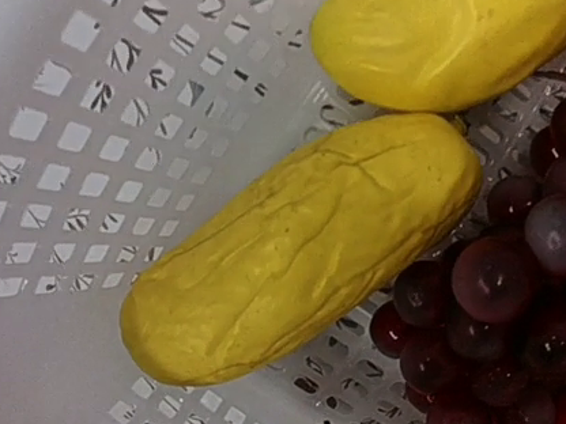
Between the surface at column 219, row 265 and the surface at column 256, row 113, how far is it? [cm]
Approx. 6.7 centimetres.
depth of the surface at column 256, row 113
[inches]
Approx. 6.3 inches.
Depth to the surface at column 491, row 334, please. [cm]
Approx. 10.5 centimetres.
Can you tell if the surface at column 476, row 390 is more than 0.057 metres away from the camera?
Yes.
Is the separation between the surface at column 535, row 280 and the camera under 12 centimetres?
Yes.
